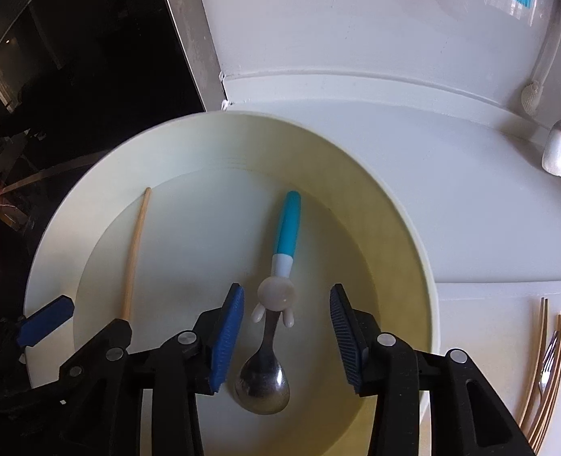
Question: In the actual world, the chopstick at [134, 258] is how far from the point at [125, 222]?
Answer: 0.045 meters

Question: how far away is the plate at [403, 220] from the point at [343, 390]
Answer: 0.109 meters

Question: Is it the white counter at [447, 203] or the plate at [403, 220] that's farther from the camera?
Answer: the white counter

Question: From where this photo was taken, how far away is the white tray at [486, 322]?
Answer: 0.139 meters

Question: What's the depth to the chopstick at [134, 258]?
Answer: 0.183 meters

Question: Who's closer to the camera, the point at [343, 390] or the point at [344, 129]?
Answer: the point at [343, 390]

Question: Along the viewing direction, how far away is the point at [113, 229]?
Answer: 0.203 meters

